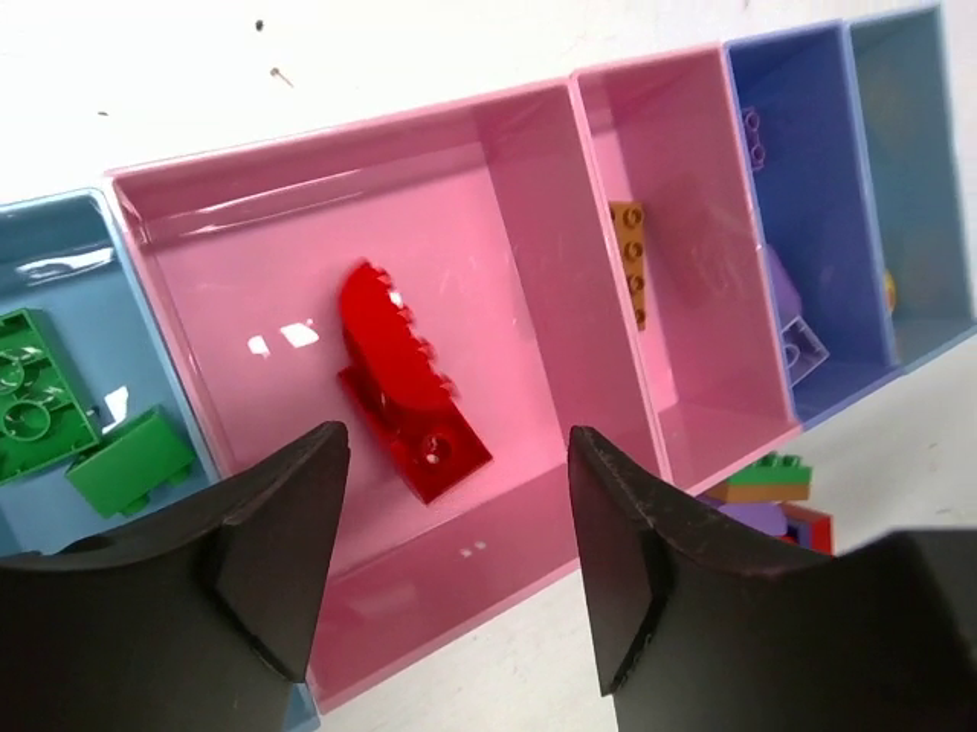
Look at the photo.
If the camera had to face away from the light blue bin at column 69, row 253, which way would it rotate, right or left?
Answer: Right.
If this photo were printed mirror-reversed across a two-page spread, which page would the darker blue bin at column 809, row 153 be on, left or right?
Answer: Left.
